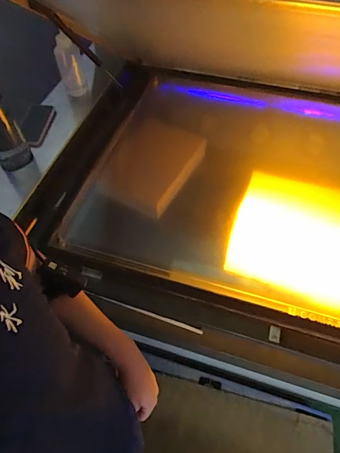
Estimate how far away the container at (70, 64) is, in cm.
100.7
